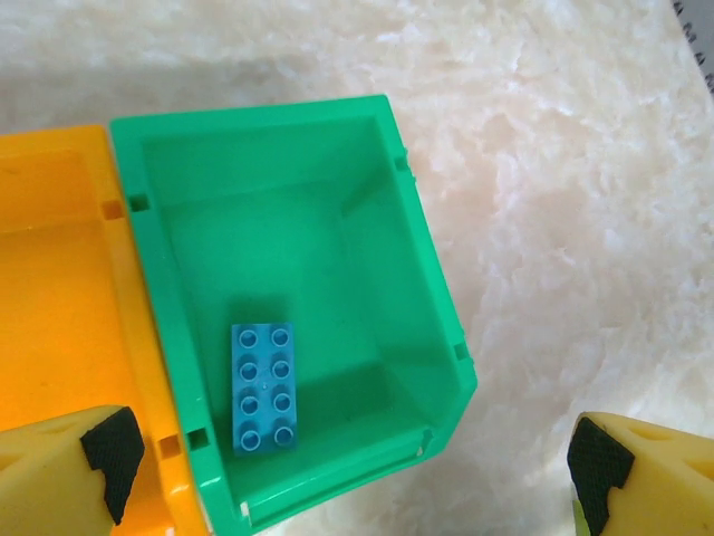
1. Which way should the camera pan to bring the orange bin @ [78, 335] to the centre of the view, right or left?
Left.
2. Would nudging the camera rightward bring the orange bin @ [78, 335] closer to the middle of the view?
No.
